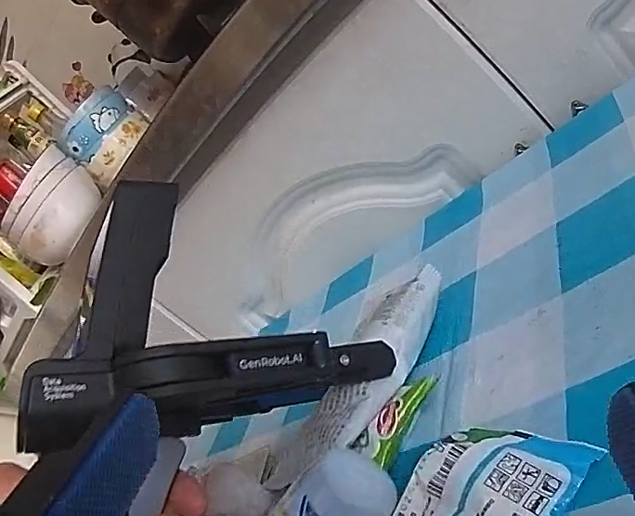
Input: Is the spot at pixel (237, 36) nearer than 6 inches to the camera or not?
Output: Nope.
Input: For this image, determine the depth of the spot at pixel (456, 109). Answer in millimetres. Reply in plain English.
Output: Relative to the camera, the spot at pixel (456, 109) sits at a depth of 387 millimetres.
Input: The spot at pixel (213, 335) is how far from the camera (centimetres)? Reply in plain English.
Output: The distance from the camera to the spot at pixel (213, 335) is 60.9 centimetres.
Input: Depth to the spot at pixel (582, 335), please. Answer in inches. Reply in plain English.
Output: The camera sees the spot at pixel (582, 335) at a depth of 8.8 inches.
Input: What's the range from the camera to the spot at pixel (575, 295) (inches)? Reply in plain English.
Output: In camera coordinates, the spot at pixel (575, 295) has a depth of 9.6 inches.
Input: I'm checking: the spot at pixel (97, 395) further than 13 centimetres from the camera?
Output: Yep.
